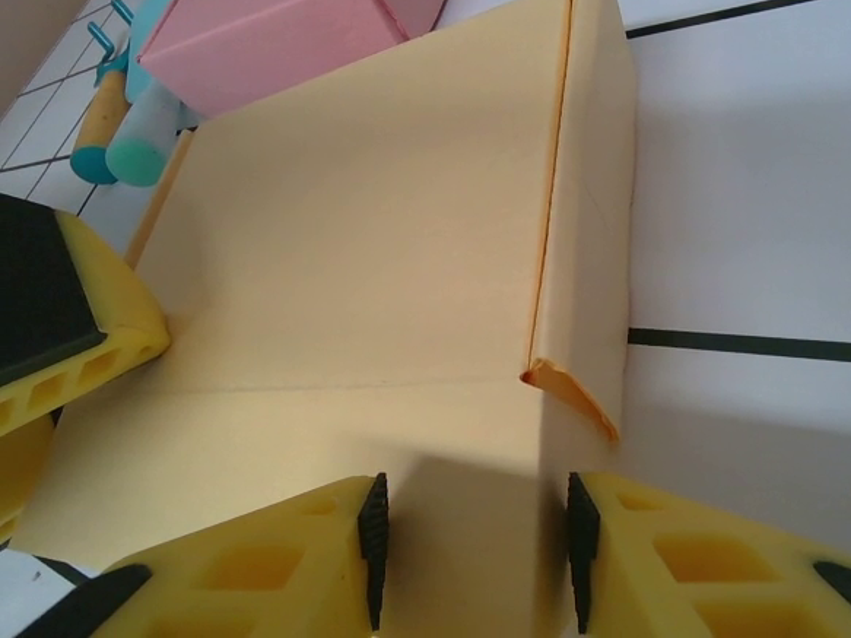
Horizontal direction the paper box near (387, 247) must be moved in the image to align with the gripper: right.
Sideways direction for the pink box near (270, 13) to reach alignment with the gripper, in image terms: right.
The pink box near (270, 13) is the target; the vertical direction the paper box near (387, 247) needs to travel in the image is up.
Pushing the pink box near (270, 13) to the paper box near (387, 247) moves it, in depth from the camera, closer
